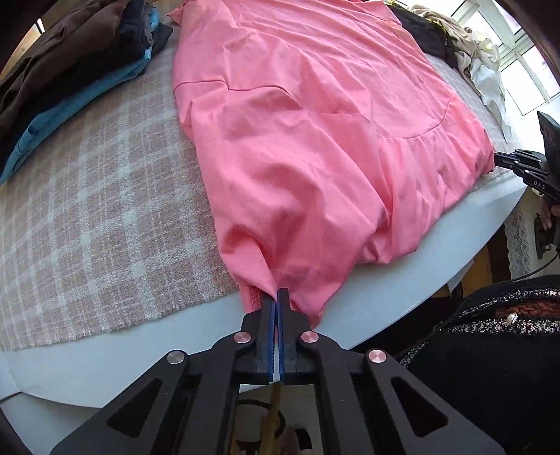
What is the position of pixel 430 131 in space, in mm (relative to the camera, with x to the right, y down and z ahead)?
(179, -123, 179)

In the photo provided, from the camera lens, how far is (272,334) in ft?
0.27

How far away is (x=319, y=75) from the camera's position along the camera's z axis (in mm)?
147

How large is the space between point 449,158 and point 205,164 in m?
0.26

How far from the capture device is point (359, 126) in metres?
0.15

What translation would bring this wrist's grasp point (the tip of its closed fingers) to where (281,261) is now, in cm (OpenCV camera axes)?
(0.3, -2.1, -0.7)

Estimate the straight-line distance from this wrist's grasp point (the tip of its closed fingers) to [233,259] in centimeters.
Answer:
3.6

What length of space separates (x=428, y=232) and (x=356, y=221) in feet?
0.37

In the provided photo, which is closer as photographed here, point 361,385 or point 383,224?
point 361,385

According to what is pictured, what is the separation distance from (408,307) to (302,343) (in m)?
0.14

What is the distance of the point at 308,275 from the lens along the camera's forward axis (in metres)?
0.12

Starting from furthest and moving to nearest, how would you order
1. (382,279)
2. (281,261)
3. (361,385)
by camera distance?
1. (382,279)
2. (281,261)
3. (361,385)

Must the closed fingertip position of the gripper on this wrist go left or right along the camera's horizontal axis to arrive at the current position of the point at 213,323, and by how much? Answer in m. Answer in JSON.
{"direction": "left", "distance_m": 0.044}

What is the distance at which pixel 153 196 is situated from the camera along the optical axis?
143 mm

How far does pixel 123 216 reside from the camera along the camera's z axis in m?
0.14

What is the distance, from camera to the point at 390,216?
0.14m

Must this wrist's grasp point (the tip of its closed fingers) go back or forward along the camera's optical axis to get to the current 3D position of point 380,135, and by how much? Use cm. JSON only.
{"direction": "forward", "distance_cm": 3.1}

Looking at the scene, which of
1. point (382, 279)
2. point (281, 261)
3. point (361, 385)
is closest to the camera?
point (361, 385)

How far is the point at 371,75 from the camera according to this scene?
17.5 centimetres

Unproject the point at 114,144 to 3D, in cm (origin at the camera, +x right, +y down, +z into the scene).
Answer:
(-14.4, -8.3, 13.7)

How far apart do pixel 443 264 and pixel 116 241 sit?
29.9 cm

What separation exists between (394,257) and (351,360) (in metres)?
0.11

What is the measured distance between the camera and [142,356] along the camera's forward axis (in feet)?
0.41

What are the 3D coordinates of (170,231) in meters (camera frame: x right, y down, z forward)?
(-0.076, -0.005, 0.143)

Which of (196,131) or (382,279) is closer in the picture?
(196,131)

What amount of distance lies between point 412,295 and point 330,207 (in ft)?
0.40

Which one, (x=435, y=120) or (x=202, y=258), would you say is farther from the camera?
(x=435, y=120)
